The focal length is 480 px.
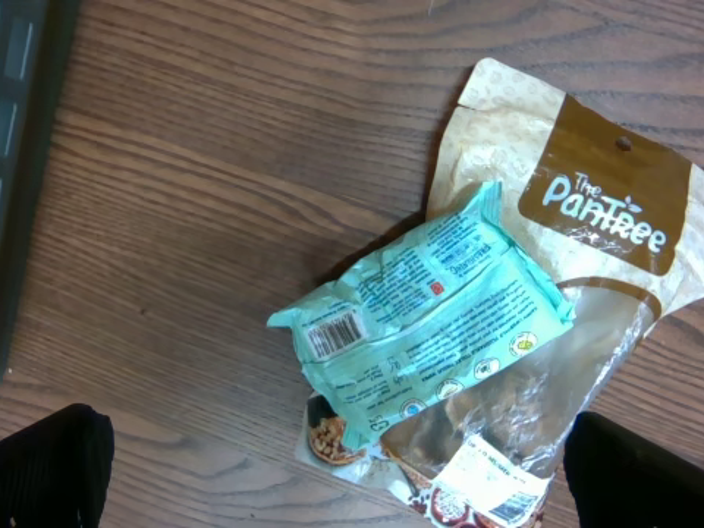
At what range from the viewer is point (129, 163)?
26.1cm

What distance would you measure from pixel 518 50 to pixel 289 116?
4.72 inches

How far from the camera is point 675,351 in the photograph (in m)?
0.254

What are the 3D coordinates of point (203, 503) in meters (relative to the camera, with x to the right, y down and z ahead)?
(-0.092, 0.147, 0.287)

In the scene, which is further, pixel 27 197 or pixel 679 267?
pixel 27 197

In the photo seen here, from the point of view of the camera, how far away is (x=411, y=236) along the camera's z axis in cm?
22.4

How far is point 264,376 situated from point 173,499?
0.335 ft

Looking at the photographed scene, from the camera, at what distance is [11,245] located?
0.254 meters

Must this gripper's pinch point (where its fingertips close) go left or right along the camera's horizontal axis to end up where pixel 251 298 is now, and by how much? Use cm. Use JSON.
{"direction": "left", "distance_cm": 5.2}

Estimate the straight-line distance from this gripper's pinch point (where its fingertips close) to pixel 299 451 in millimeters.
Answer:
198

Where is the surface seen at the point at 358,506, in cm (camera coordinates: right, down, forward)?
(0.4, 14.3, 28.0)

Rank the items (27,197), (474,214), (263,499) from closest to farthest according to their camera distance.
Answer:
1. (474,214)
2. (27,197)
3. (263,499)

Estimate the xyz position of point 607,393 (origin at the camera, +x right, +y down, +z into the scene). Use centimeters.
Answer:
(13.7, 7.0, 26.0)

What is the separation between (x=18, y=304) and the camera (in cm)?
27.7

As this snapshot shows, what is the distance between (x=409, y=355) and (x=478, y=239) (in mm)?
62

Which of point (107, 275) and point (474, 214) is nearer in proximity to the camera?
point (474, 214)

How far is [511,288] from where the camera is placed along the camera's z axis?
0.206 meters

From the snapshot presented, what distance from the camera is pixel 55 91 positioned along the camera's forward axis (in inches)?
9.95

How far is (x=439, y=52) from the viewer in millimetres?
242

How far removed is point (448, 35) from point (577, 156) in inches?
3.49

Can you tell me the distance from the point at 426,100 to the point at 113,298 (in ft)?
0.681

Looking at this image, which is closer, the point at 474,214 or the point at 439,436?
the point at 474,214

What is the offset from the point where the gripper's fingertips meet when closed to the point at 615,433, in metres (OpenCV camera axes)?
(0.050, -0.005, -0.012)

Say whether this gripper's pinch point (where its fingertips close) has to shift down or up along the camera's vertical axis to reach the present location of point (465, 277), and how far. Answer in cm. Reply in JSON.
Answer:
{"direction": "up", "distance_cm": 2.8}

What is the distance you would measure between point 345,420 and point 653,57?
23.1 cm

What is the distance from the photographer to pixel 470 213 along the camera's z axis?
0.206 m

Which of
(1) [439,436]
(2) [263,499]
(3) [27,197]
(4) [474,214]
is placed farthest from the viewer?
(2) [263,499]
